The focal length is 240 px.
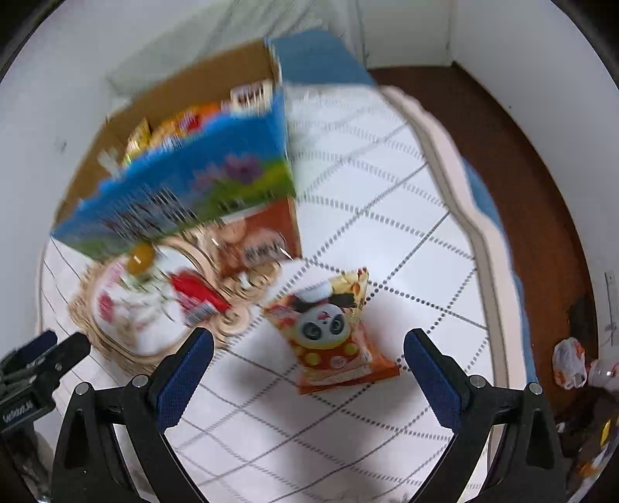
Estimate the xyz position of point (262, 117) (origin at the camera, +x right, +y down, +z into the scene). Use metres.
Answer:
(-0.032, -0.101, 0.146)

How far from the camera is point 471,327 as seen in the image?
18.6 cm

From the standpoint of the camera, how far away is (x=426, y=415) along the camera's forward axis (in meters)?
0.175

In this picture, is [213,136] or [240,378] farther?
[240,378]

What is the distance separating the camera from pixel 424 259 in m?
0.202

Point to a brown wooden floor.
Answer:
(542,194)

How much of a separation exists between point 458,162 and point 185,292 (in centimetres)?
37.9

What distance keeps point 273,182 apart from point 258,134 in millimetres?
58

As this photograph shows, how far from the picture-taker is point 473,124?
4.312ft

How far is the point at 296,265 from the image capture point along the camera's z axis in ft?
0.759

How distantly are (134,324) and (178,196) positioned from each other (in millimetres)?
189

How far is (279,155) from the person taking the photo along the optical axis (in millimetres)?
184

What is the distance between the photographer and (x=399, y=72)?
1.657 m

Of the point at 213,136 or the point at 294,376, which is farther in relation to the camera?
the point at 294,376

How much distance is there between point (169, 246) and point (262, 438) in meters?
0.254

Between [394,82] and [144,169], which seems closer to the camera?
[144,169]

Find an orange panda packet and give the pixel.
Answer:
(333,329)

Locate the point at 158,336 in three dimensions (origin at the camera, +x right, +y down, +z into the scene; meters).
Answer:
(-0.188, 0.095, 0.244)

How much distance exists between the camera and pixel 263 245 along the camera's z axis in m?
0.242
